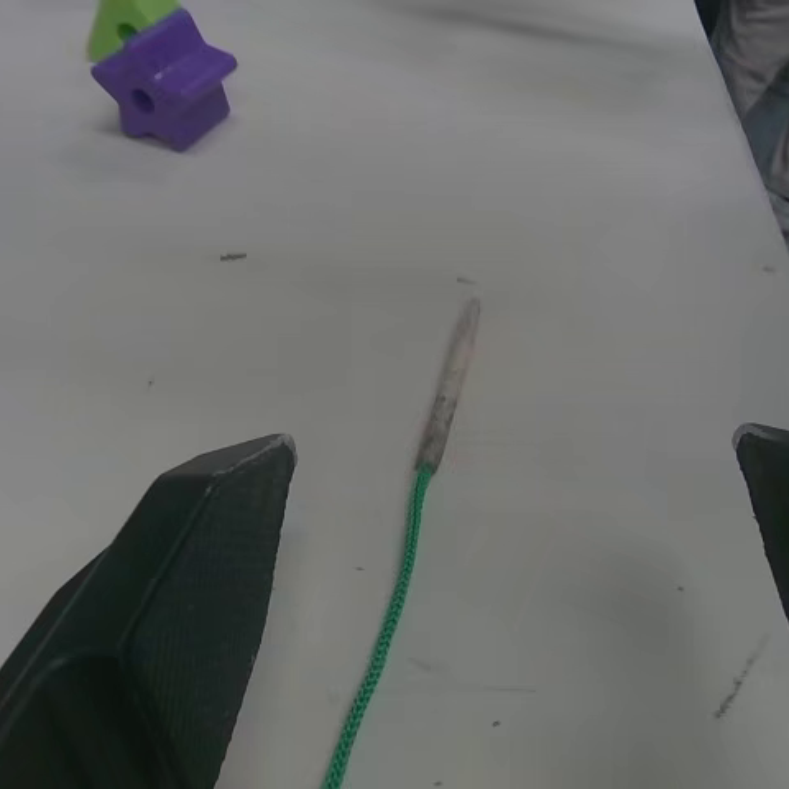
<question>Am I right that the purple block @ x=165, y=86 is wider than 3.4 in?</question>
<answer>No.</answer>
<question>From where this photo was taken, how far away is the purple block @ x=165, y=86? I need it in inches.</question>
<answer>The distance between the lens and the purple block @ x=165, y=86 is 7.3 in.</answer>
